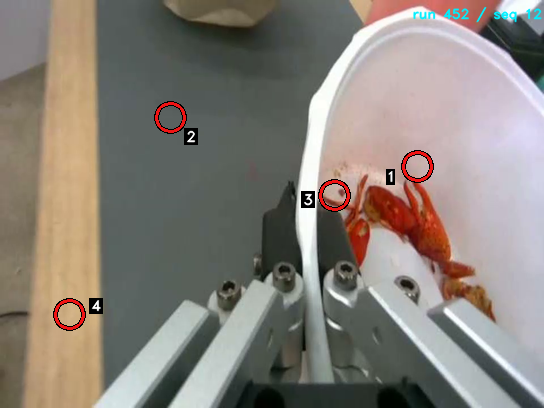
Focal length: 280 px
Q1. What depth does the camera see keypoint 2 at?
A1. 25.2cm

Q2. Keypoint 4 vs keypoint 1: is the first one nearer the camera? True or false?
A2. true

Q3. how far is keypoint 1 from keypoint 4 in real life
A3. 25.2cm

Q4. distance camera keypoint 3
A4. 19.7cm

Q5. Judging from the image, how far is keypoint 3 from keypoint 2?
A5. 15.8cm

